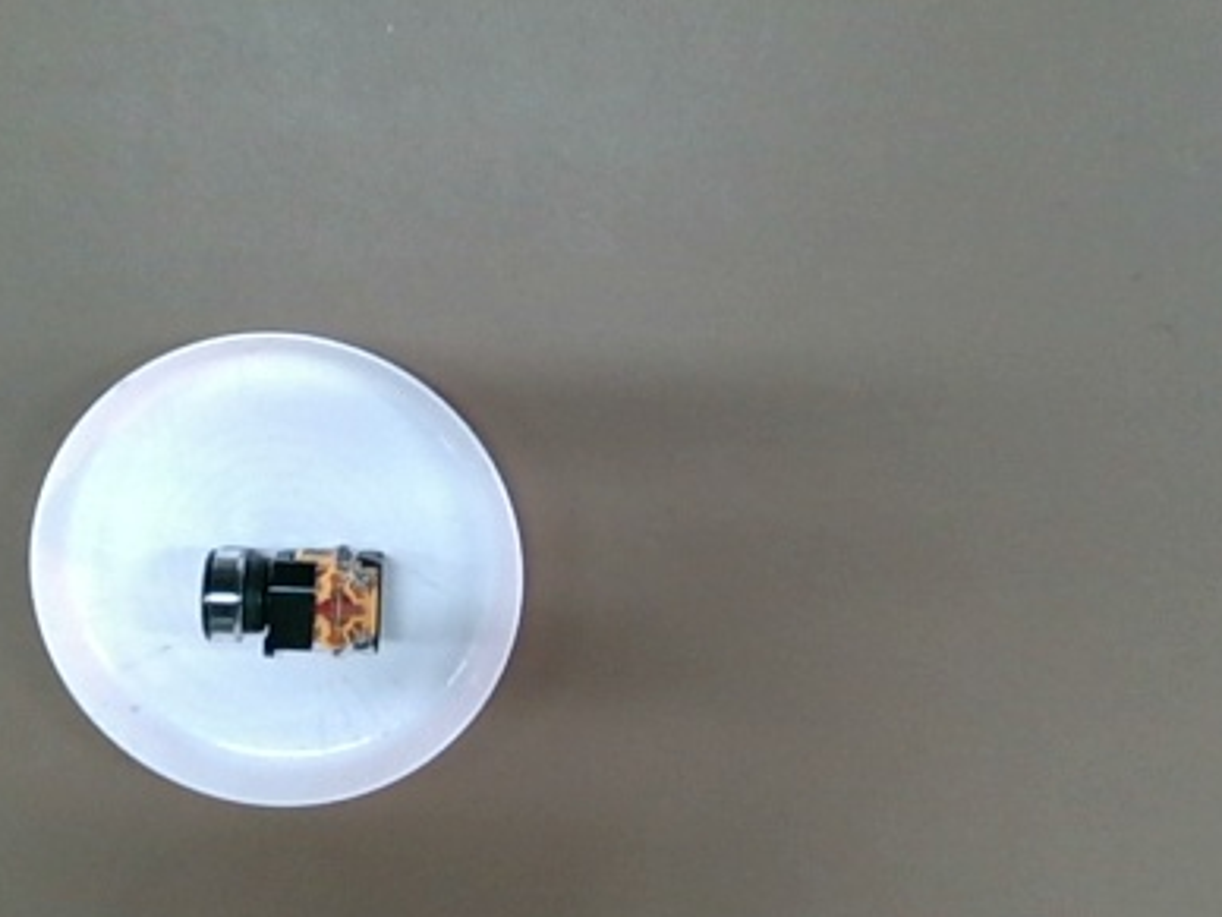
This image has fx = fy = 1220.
What is the distance between the camera and the plate @ (259, 439)? [inches] Answer: 18.2
The plate @ (259, 439): how wide? [inches] Answer: 7.3
